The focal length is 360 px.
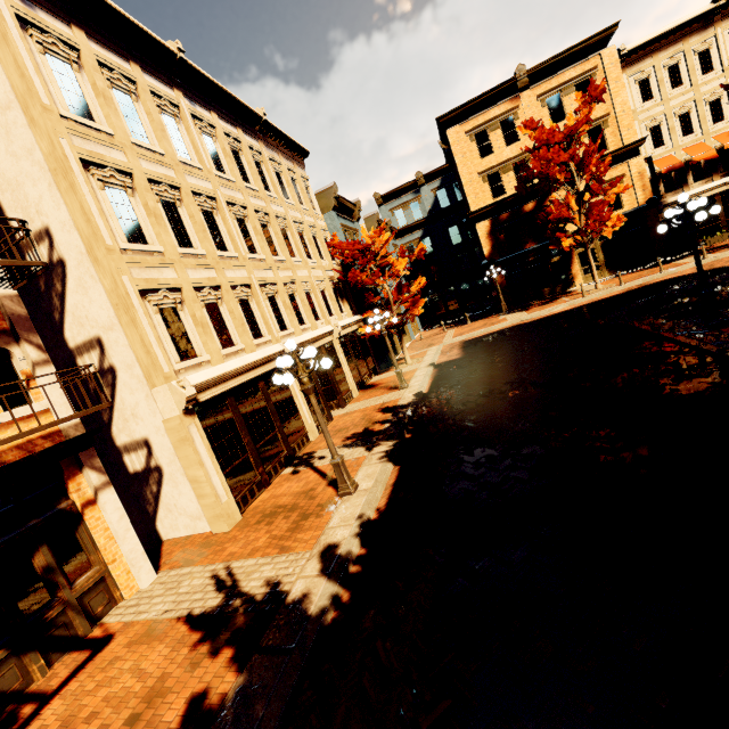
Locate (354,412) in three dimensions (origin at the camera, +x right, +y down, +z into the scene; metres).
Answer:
(-0.40, 2.01, 15.15)

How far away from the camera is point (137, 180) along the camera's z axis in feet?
30.3

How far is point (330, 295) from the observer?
19.0m

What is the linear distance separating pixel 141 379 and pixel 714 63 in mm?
35650

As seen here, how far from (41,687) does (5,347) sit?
5.64m

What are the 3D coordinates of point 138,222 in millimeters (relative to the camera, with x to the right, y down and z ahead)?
(-5641, -3538, 9094)

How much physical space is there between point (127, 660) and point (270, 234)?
546 inches

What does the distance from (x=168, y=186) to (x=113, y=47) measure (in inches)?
149

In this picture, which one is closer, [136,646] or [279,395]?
[136,646]

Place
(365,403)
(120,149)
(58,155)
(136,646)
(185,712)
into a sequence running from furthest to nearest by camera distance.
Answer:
(365,403) → (120,149) → (58,155) → (136,646) → (185,712)

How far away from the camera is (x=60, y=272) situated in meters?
8.43

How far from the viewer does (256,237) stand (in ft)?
46.1

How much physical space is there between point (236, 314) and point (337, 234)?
1244cm

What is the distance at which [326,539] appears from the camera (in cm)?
680

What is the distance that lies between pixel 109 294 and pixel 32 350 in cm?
186

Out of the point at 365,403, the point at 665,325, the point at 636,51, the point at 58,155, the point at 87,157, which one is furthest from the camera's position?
the point at 636,51

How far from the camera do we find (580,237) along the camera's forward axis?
78.4 ft

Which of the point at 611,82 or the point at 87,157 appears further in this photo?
the point at 611,82

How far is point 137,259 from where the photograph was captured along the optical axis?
8.49m

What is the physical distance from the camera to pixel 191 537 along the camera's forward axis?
910cm

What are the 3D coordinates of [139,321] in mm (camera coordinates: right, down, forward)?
(-4976, -945, 8062)

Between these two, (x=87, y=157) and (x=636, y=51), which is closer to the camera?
(x=87, y=157)

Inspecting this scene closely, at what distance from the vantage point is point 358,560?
6.10 m
